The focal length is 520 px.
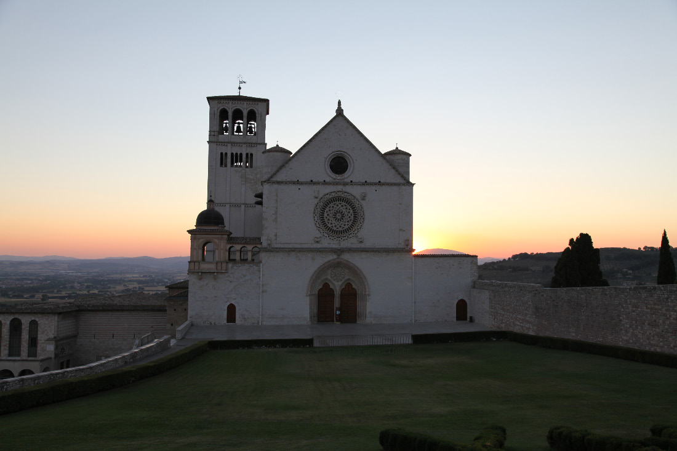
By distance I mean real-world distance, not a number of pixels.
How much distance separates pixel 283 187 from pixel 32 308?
20229 mm

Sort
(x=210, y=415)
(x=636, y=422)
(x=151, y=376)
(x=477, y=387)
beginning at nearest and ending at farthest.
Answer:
1. (x=636, y=422)
2. (x=210, y=415)
3. (x=477, y=387)
4. (x=151, y=376)

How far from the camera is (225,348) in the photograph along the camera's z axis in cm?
2869

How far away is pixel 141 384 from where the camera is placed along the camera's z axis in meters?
18.6

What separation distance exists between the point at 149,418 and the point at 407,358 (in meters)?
14.1

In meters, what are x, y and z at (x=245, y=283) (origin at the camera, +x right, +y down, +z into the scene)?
(-6.67, 4.14, 37.03)

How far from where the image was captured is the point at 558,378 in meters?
17.9

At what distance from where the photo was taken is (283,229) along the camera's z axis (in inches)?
1490

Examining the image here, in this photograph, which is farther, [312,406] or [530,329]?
[530,329]

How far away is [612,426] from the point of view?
11344mm

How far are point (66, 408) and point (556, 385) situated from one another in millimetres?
15000

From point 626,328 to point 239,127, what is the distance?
1506 inches

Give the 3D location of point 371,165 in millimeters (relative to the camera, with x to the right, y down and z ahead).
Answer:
(2461, -4462, 38688)

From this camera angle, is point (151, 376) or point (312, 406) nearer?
point (312, 406)

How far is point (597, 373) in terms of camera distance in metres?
18.3

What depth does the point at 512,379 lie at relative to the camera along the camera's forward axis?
18.3 metres

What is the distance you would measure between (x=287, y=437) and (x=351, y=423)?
2.04m

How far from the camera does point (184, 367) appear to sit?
22812mm

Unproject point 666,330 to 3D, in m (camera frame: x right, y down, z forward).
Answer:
(12.52, 3.99, 19.73)

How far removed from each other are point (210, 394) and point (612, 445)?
12097 mm

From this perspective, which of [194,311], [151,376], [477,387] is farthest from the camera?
[194,311]

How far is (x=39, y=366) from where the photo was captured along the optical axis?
36.7 meters

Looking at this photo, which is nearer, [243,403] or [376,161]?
[243,403]
